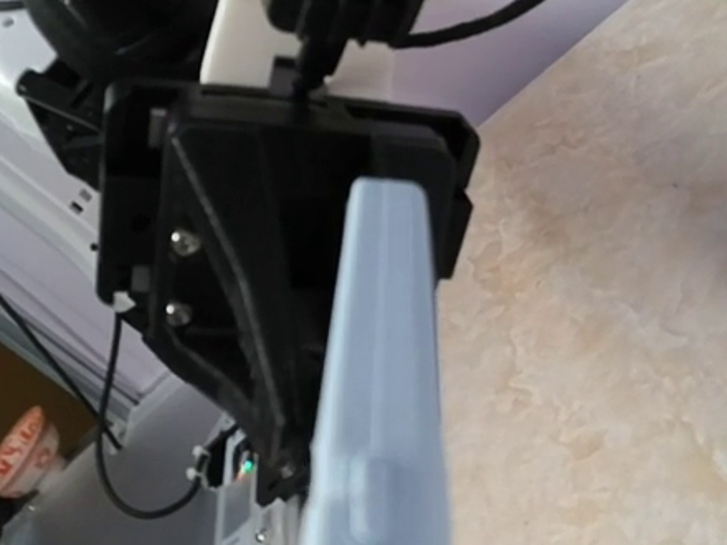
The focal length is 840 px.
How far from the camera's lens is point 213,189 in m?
0.180

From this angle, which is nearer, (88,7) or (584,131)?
(88,7)

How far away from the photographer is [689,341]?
38.1 cm

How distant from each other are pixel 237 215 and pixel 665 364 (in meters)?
0.273

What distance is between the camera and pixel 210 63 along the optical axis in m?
0.230

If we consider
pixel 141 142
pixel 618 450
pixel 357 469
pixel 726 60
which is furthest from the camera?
pixel 726 60

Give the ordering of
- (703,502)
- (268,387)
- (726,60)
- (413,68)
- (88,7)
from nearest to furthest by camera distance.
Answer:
1. (268,387)
2. (88,7)
3. (703,502)
4. (726,60)
5. (413,68)

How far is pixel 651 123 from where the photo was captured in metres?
0.526

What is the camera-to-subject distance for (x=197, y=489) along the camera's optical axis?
0.640 m

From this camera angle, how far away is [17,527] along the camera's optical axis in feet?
2.970

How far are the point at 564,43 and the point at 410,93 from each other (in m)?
0.144

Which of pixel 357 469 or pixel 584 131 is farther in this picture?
pixel 584 131

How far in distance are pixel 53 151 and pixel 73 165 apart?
0.012 m

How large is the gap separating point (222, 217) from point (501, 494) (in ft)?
0.914

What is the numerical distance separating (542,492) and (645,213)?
7.02 inches

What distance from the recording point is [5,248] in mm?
790

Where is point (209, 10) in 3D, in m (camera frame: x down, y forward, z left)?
(-0.083, 0.258, 0.049)

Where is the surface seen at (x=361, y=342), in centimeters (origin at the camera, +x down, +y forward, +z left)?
(0.7, 8.9, 0.0)

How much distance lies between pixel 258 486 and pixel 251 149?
0.418 meters

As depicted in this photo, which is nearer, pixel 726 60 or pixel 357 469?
pixel 357 469

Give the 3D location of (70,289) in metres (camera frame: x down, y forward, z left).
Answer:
(0.017, 0.814, 0.292)

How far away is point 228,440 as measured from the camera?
2.171ft

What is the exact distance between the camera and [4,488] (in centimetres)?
88.5
